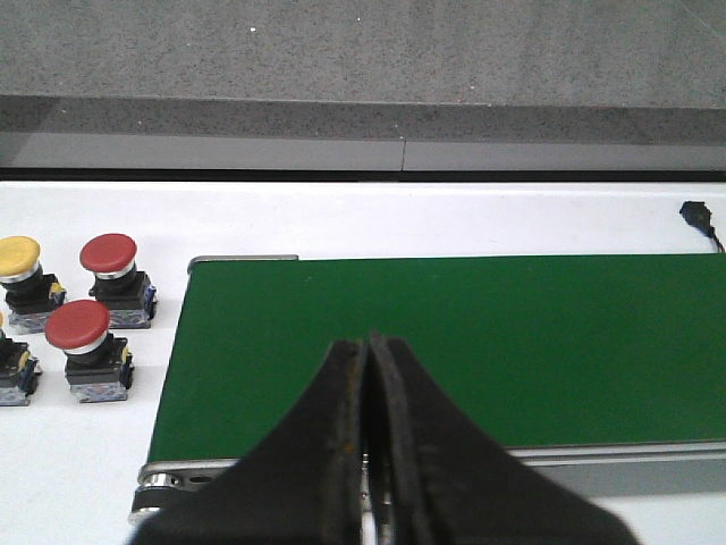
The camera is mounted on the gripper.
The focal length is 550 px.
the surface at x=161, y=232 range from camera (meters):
0.524
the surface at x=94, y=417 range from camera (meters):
0.387
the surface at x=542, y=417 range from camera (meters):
0.327
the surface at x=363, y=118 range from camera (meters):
0.538
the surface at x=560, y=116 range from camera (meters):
0.543
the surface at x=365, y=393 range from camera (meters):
0.111
